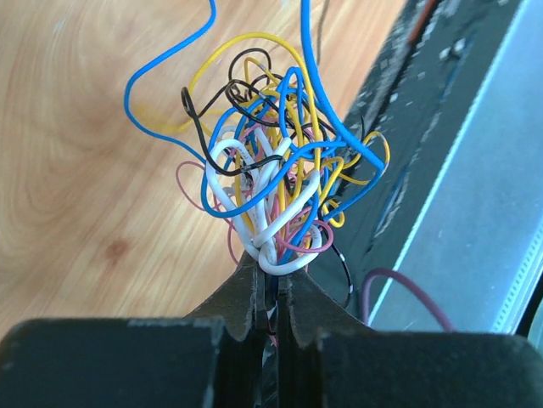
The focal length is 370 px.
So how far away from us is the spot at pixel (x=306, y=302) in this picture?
That's 0.087 metres.
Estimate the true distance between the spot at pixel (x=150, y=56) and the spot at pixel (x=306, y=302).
It comes to 0.185 metres.
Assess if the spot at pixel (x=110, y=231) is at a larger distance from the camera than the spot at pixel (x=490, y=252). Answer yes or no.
No.
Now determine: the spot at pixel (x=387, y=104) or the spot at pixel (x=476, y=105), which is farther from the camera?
The spot at pixel (x=476, y=105) is the farther one.
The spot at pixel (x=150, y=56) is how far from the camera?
0.214 metres, roughly.
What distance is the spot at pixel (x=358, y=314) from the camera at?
About 0.377 metres from the camera.
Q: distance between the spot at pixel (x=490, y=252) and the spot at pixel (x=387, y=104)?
I'd say 0.331 metres.
